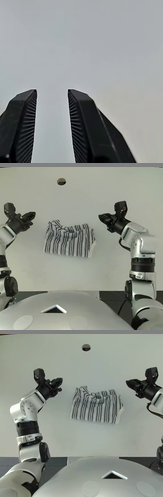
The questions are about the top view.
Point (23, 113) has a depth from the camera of 6.2 centimetres.
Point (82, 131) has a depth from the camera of 6.1 centimetres.
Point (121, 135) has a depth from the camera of 6.4 centimetres.
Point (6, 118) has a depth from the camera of 5.9 centimetres.
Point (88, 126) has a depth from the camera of 6.1 centimetres.
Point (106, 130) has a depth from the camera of 6.2 centimetres.
